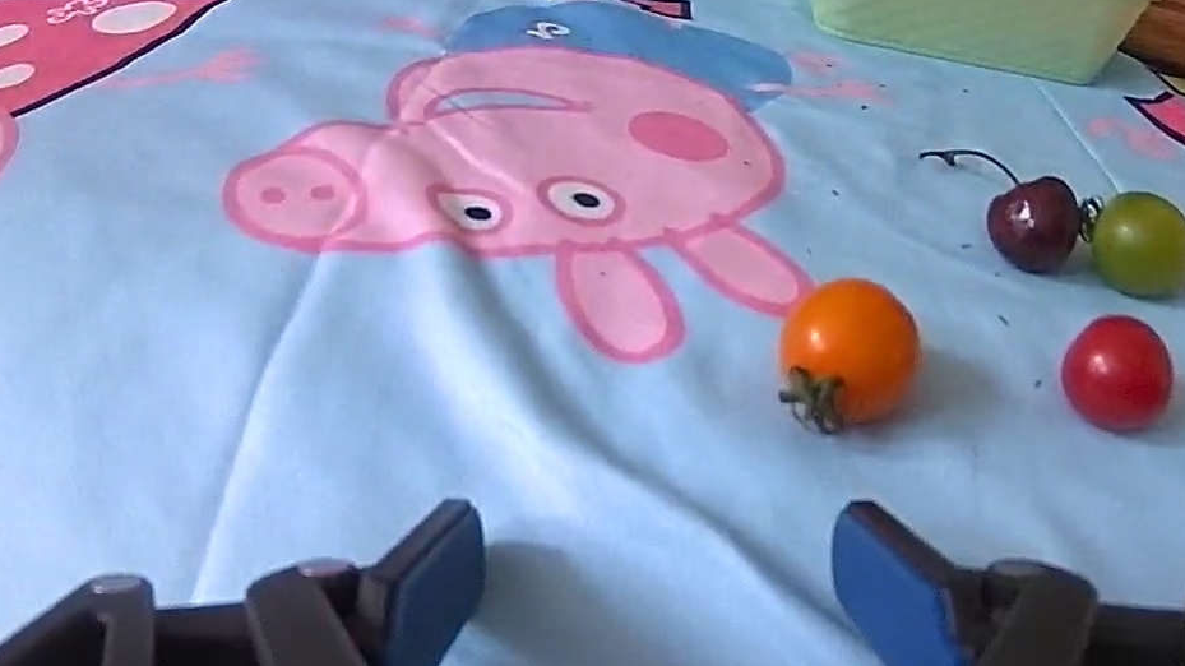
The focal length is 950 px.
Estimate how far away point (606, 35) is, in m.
0.366
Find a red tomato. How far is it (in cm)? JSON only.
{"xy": [1119, 366], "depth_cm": 19.6}
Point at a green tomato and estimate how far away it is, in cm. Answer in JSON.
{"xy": [1147, 250], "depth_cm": 23.7}
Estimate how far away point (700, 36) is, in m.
0.378
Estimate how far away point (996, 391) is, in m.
0.211
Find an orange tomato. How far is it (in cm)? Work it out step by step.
Pixel: (850, 348)
Opposite edges: (850, 278), (850, 424)
Size in the image = 424 - 278 = 146 px
True size ≈ 3.0 cm
Depth = focal length * true size / size in the image = 950 * 3.0 / 146 = 19.5 cm
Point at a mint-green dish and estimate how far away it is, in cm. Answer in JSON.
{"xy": [1047, 3], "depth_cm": 36.4}
